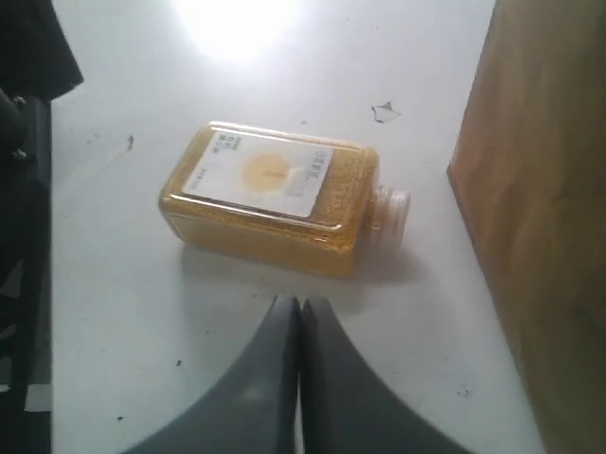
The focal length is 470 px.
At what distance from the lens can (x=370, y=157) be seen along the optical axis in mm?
279

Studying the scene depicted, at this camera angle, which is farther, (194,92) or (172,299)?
(194,92)

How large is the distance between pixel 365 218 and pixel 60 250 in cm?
23.2

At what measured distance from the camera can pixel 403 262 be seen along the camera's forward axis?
30.3cm

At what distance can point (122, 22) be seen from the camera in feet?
1.771

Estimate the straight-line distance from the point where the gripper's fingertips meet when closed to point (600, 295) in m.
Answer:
0.103

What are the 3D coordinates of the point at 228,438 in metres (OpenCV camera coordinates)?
(-0.009, 0.030, 0.061)

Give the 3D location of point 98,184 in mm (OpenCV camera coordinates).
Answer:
(-167, -17, 385)

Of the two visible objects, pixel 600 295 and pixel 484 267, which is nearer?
pixel 600 295

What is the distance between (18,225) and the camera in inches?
14.49

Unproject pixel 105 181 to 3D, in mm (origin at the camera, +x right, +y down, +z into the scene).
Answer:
(-161, -20, 386)

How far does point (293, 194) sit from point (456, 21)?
0.294 metres

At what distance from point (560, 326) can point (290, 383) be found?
0.150 m

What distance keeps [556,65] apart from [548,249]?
71mm

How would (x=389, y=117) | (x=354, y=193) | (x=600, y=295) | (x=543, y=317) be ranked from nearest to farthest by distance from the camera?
1. (x=600, y=295)
2. (x=543, y=317)
3. (x=354, y=193)
4. (x=389, y=117)

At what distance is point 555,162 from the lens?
0.578ft

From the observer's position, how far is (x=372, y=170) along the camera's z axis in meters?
0.275

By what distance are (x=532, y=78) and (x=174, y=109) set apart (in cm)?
32.0

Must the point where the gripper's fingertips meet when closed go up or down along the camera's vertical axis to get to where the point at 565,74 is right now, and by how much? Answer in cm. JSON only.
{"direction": "up", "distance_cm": 7.8}

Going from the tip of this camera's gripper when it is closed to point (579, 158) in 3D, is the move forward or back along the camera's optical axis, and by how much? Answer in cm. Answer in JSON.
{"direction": "forward", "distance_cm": 3.8}

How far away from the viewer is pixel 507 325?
259mm

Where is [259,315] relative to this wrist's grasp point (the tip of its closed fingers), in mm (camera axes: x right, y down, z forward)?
(-26, 37, 173)

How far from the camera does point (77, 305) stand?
31.8 cm

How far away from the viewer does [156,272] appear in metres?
0.325

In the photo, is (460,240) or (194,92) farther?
(194,92)

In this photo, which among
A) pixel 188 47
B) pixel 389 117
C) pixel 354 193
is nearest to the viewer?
pixel 354 193

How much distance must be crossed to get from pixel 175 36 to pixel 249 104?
0.499 feet
